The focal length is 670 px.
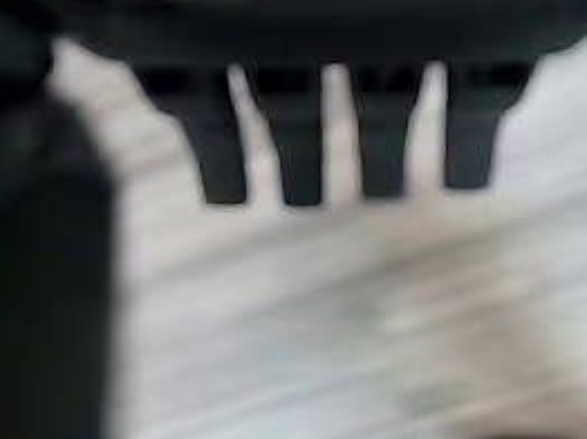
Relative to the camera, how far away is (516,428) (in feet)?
1.97

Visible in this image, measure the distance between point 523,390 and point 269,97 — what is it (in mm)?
566

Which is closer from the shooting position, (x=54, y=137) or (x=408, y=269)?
(x=54, y=137)

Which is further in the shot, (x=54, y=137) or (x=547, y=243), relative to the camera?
(x=547, y=243)

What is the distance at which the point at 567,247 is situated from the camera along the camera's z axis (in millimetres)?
569

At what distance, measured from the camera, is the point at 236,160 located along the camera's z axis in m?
0.12

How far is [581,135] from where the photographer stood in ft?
1.81

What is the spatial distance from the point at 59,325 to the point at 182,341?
630 mm

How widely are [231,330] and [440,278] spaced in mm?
224

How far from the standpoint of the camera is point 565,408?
1.917 feet

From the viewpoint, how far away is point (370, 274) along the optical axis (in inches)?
25.56

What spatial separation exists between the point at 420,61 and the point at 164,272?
67.8 centimetres

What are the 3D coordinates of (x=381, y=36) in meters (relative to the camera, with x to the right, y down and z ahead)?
(0.010, -0.020, 0.071)

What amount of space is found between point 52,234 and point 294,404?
23.70 inches

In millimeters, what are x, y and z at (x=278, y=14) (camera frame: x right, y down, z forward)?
(-1, -20, 67)

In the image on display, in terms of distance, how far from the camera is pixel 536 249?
0.58m

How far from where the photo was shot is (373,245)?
2.120 ft

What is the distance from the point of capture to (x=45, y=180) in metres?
0.10

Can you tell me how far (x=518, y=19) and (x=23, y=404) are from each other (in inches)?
3.51

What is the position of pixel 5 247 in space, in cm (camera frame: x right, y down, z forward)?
(-3.9, 0.4, 9.8)
